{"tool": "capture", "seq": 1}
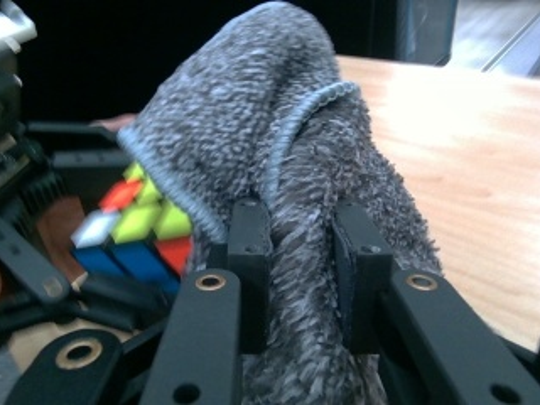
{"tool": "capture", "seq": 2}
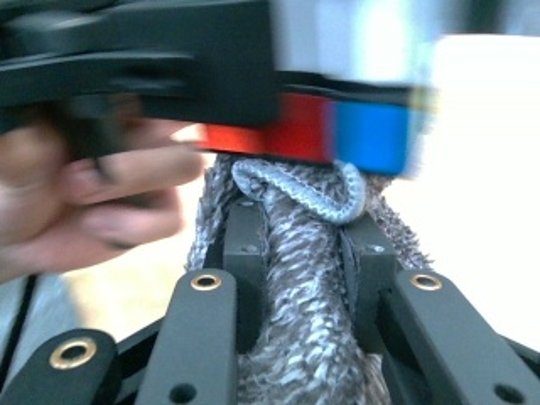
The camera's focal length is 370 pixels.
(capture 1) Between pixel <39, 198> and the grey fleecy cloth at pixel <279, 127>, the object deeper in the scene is pixel <39, 198>.
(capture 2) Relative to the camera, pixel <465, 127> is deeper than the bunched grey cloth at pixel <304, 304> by 26.5 cm.
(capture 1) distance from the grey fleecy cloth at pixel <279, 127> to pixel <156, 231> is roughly 5.3 cm
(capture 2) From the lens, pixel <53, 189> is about 14.1 cm away.
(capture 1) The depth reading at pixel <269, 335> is 8.0 cm.
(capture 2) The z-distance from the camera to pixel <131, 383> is 6.1 cm.
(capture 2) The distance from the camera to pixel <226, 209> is 9.2 cm.
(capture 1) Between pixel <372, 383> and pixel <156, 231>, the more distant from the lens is pixel <156, 231>.
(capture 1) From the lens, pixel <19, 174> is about 14.8 cm away.
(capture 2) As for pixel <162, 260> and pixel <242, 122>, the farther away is pixel <162, 260>.
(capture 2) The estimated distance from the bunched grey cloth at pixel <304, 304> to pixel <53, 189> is 11.6 cm.
